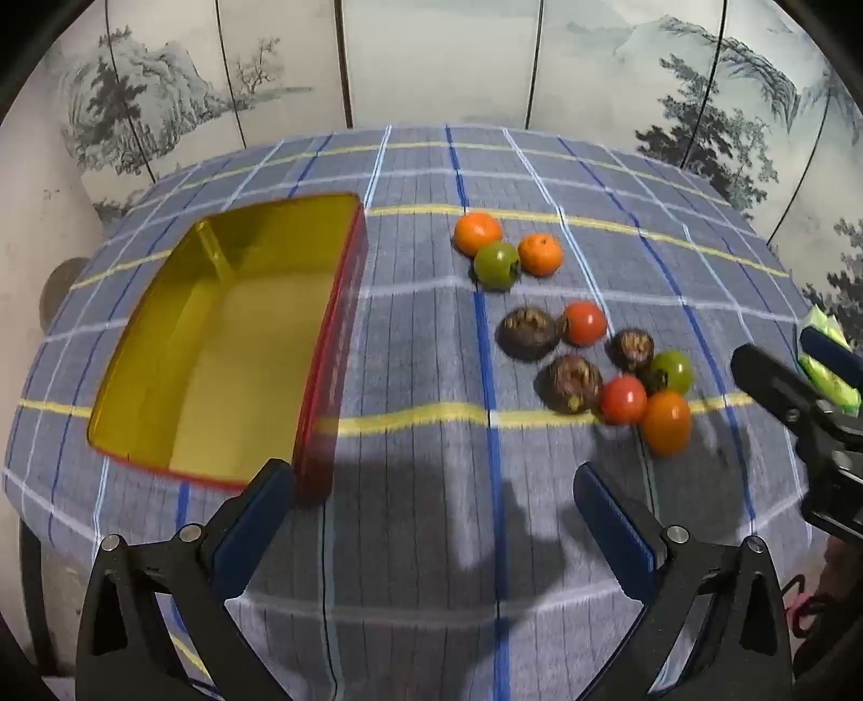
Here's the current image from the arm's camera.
Question: Moving the red tomato at (624,398) away from the photo's centre by pushing: which side is the pusher on, left or right?
Answer: left

Question: If the robot visits the orange tomato at (666,424) first and then the dark brown fruit at (528,332), which way does it travel between them, left or right?
Answer: left

Question: Suppose someone rolled the dark brown fruit at (528,332) directly at the orange tomato at (666,424). Would it head toward the right or left of the photo?
Answer: right

